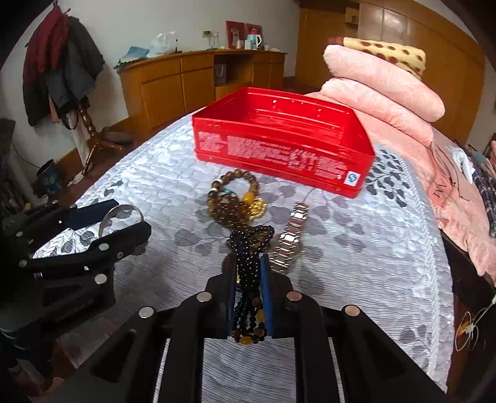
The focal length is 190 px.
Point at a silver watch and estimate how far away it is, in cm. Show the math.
Pixel: (288, 245)
Endpoints: (280, 234), (300, 240)
Size in the image = √((300 − 280)² + (240 − 234)²) = 21 px
Physical size ≈ 2.0 cm
Distance from the camera = focal length × physical size ÷ size in the image = 190 × 2.0 ÷ 21 = 18.1 cm
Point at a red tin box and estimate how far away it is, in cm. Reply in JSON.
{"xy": [305, 140], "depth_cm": 19.6}
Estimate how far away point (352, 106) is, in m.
0.711
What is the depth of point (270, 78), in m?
2.132
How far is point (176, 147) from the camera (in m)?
0.298
